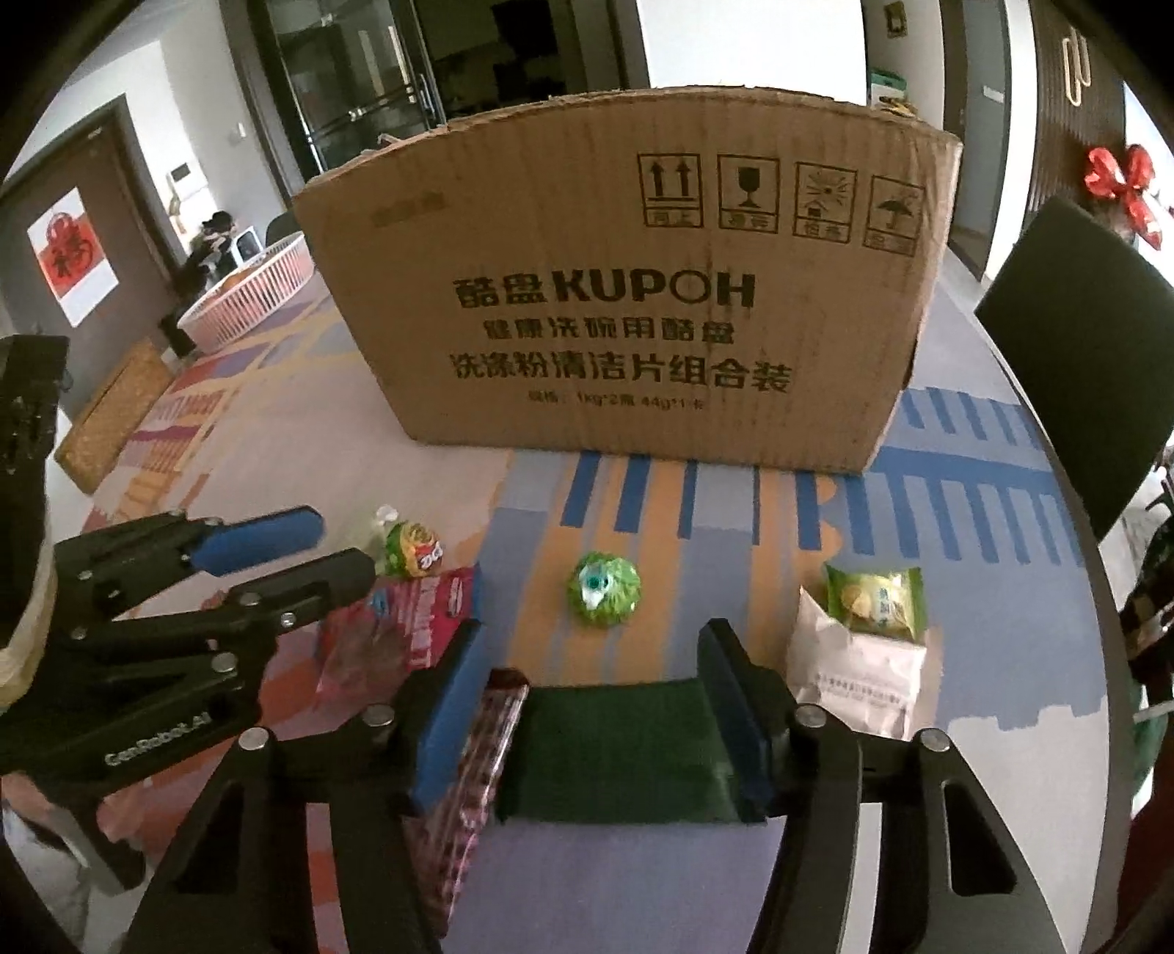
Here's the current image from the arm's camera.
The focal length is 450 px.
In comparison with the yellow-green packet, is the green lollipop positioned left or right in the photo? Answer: Left.
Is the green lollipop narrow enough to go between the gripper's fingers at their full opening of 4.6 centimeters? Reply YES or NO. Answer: YES.
